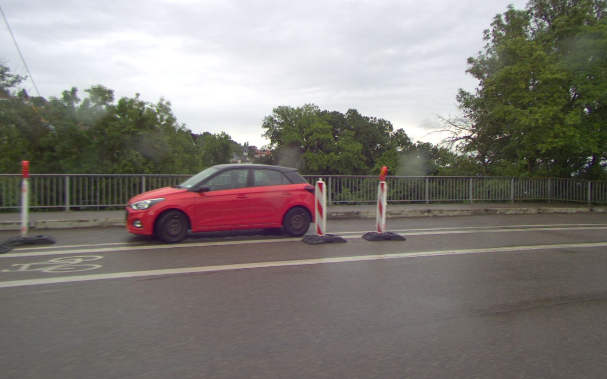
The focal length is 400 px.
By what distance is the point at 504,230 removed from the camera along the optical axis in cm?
982

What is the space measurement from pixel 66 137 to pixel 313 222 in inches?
1070

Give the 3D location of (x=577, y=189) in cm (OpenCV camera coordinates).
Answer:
(1308, -3, 1970)

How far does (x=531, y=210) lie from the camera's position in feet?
44.4

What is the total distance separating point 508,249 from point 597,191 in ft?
45.4

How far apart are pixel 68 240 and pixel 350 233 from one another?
557 centimetres

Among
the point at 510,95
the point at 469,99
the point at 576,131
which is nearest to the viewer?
the point at 576,131

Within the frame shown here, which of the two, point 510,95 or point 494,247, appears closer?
point 494,247

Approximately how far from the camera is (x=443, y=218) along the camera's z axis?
1163 cm

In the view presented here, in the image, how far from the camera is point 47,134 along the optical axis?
3218 cm

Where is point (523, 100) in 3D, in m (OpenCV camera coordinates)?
(9.29, -3.61, 17.20)

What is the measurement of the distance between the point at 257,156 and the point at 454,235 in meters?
60.6

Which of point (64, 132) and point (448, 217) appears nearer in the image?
point (448, 217)

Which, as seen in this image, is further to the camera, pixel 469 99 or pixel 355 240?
pixel 469 99

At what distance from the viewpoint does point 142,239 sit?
7.58 metres

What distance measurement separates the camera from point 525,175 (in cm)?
1661

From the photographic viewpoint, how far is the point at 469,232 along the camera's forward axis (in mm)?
9277

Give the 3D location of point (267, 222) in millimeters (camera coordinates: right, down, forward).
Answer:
(-763, 648, 8353)

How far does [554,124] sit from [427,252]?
470 inches

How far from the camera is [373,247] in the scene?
828 centimetres

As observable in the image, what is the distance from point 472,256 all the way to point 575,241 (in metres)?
3.26

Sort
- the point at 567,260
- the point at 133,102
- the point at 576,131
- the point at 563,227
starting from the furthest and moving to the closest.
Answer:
the point at 133,102
the point at 576,131
the point at 563,227
the point at 567,260

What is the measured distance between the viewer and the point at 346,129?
191 ft
